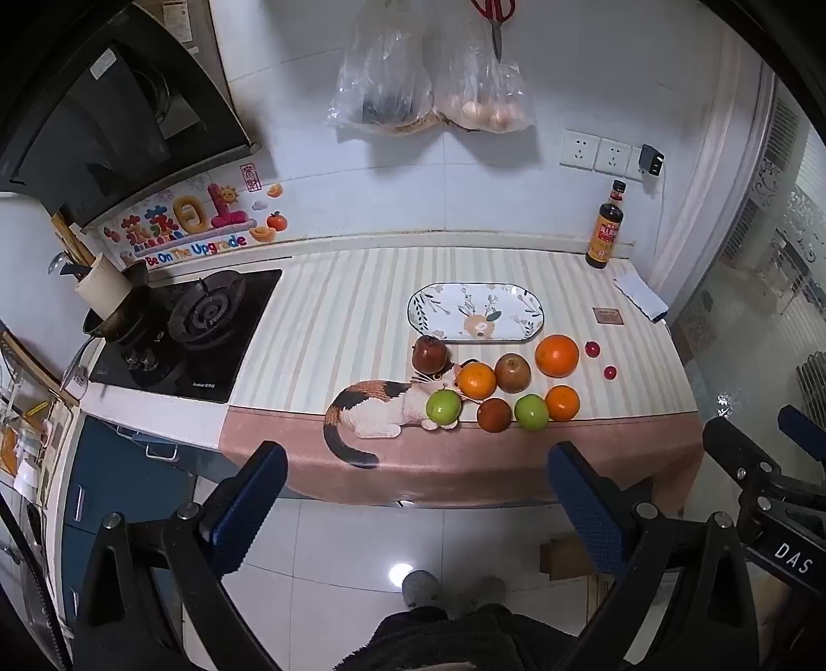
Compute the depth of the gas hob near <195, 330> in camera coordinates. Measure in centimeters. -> 66.6cm
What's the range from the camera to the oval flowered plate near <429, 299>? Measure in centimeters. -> 67.4cm
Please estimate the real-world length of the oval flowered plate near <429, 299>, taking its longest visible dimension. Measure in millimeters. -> 284mm
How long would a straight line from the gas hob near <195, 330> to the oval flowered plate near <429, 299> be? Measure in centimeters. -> 59.0cm
